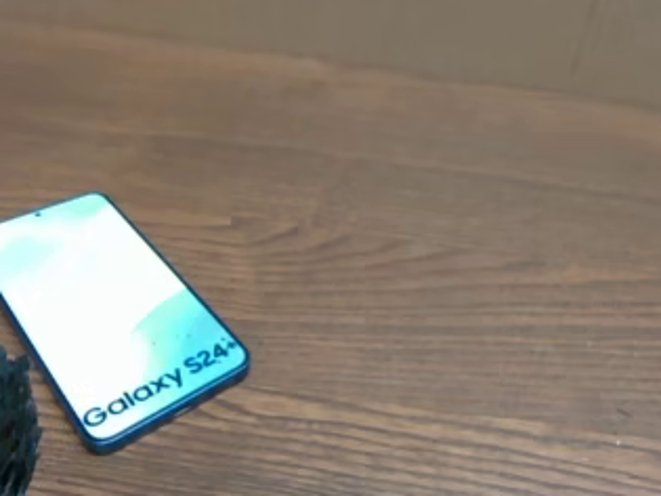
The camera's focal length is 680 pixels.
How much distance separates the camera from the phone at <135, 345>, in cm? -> 30.2
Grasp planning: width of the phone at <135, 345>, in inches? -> 2.9
